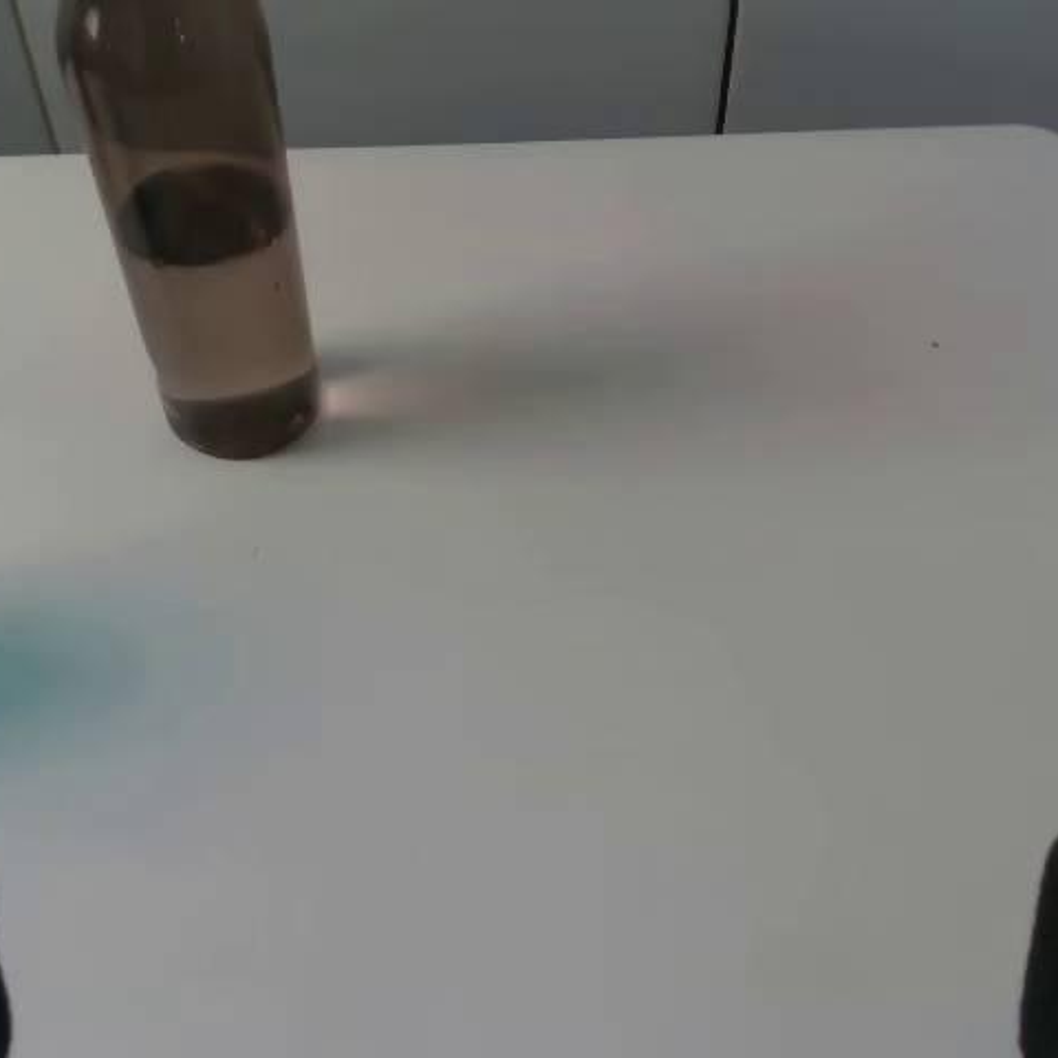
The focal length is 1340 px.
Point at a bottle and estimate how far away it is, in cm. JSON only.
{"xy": [170, 78], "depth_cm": 39.0}
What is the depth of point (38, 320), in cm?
57.0
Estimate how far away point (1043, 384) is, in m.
0.532
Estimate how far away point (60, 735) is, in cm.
43.4
